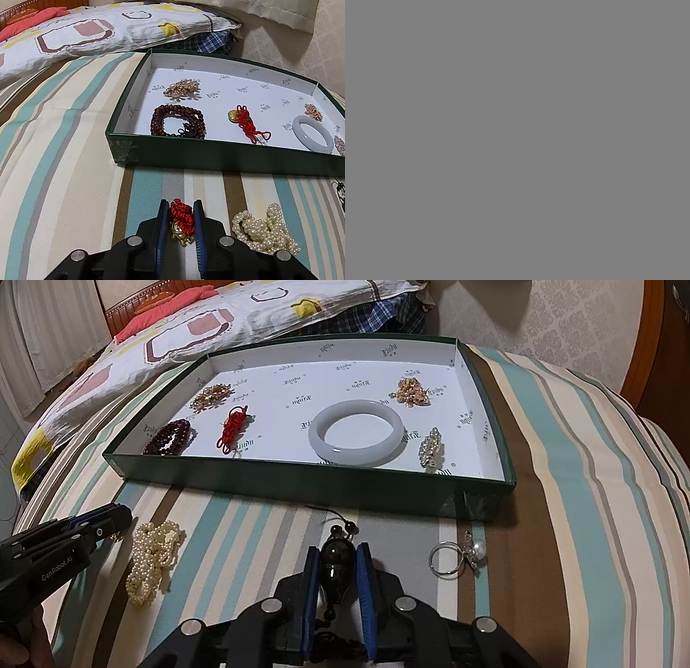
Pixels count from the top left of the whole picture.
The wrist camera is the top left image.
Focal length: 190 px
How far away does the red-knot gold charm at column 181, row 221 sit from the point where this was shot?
About 4 in.
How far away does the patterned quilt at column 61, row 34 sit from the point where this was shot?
About 18 in.
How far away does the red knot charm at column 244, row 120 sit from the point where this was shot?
About 8 in.
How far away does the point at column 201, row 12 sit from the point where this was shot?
About 31 in.
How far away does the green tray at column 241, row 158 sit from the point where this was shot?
About 5 in.
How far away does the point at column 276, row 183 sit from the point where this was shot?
About 6 in.
